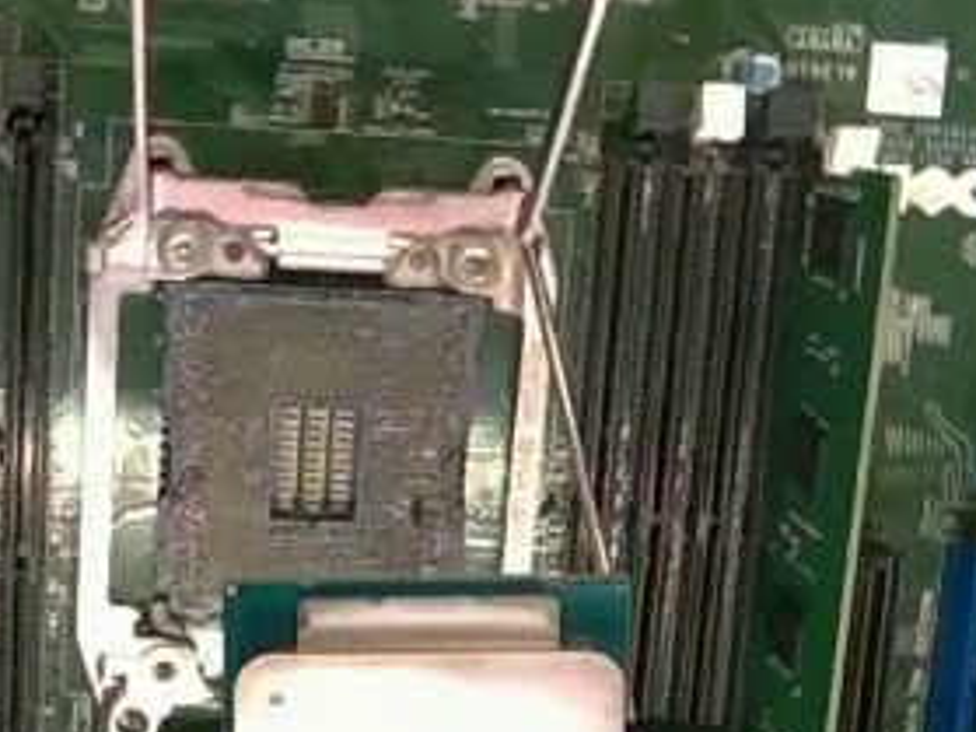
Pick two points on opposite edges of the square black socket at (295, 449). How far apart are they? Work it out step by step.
True size ≈ 4.9 cm
Endpoints: (167, 446), (464, 453)
Apparent size = √((464 − 167)² + (453 − 446)²) = 297 px
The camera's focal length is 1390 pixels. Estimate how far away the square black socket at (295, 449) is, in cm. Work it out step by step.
Distance = focal length × true size ÷ apparent size = 1390 × 4.9 ÷ 297 = 22.9 cm
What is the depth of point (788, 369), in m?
0.228
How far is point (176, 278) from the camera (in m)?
0.221
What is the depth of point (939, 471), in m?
0.241
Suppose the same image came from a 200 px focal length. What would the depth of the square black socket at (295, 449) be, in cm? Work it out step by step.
Distance = focal length × true size ÷ apparent size = 200 × 4.9 ÷ 297 = 3.3 cm
